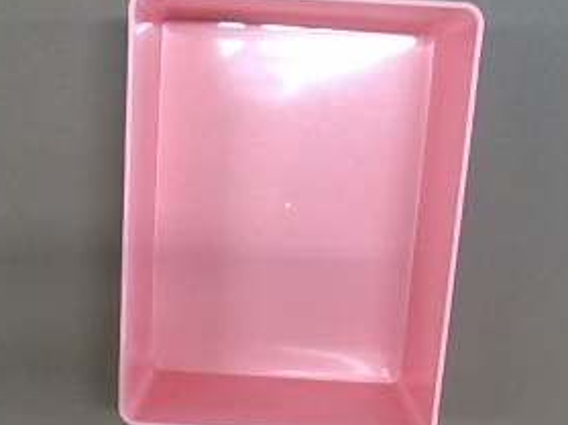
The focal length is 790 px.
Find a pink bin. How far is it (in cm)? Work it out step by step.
Location: (300, 120)
Edges: (124, 204), (459, 224)
Apparent size = sqrt((459 - 124)**2 + (224 - 204)**2) = 336 px
True size ~ 25.0 cm
Depth = focal length * true size / apparent size = 790 * 25.0 / 336 = 58.8 cm
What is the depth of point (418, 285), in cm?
65.5
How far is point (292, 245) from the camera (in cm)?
66.8
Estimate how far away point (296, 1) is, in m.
0.545
